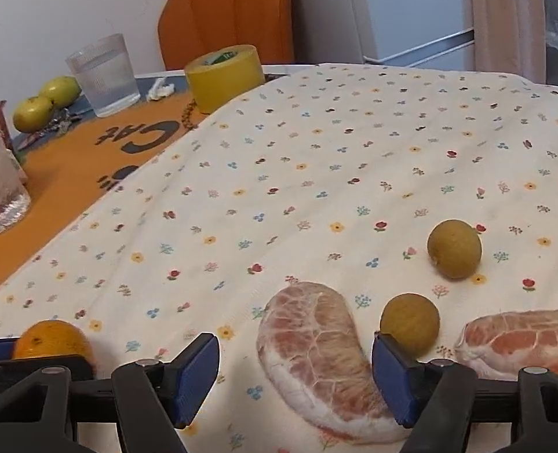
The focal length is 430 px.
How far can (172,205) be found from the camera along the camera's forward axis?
279mm

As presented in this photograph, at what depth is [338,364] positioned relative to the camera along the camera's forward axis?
0.528 ft

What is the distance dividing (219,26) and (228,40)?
50mm

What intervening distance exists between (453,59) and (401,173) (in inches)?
33.65

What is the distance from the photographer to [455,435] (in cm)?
6.3

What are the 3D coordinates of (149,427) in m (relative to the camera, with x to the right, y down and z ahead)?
(-0.023, 0.035, 0.067)

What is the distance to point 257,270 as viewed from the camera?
22.6 centimetres

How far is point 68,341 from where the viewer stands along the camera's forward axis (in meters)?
0.175

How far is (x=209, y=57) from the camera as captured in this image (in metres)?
0.449

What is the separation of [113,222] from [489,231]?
0.253m

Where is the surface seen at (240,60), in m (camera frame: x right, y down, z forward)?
(-0.039, -0.165, 0.408)

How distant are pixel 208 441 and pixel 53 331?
86 mm

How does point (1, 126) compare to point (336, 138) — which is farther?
point (1, 126)

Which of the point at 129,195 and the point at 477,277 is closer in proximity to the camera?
the point at 477,277

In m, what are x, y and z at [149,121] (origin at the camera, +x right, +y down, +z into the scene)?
(-0.151, -0.123, 0.478)

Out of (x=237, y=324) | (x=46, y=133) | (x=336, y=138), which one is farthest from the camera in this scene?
(x=46, y=133)

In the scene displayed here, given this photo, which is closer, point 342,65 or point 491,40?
point 342,65

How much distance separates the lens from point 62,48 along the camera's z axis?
99.8cm

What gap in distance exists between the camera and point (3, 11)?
863 millimetres

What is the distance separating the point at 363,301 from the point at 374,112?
7.86 inches

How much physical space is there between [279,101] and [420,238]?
23.0 cm

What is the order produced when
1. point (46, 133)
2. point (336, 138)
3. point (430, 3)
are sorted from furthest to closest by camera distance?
point (430, 3)
point (46, 133)
point (336, 138)

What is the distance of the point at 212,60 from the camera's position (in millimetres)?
447
